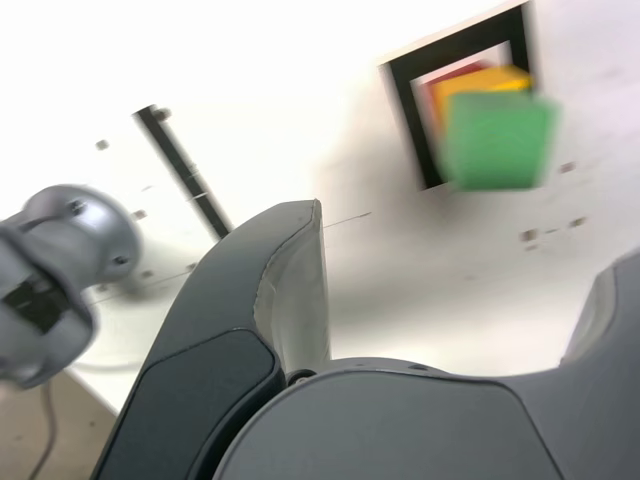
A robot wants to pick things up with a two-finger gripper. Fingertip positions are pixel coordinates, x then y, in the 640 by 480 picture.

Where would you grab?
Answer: [[432, 182], [549, 77]]

